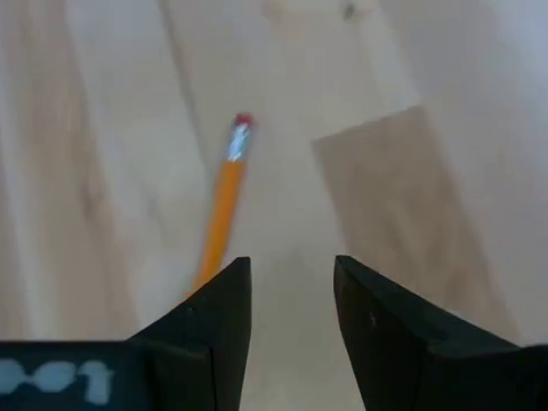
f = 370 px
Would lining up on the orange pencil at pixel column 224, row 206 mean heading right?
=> No.
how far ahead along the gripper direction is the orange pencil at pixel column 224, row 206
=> 43 mm ahead.
